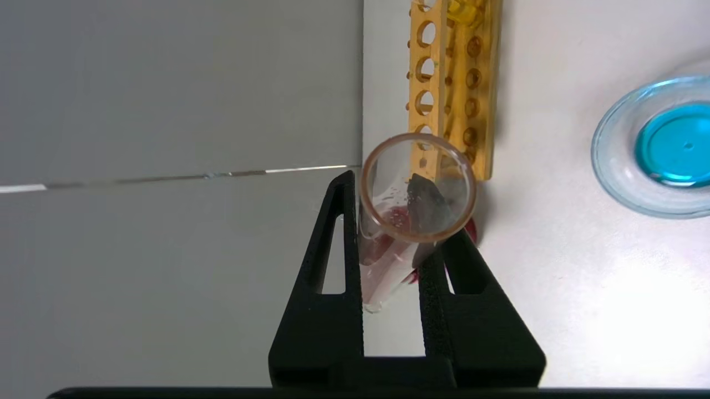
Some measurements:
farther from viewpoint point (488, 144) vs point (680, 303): Point (488, 144)
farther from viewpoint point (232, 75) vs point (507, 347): Point (232, 75)
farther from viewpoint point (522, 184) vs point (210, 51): Point (210, 51)
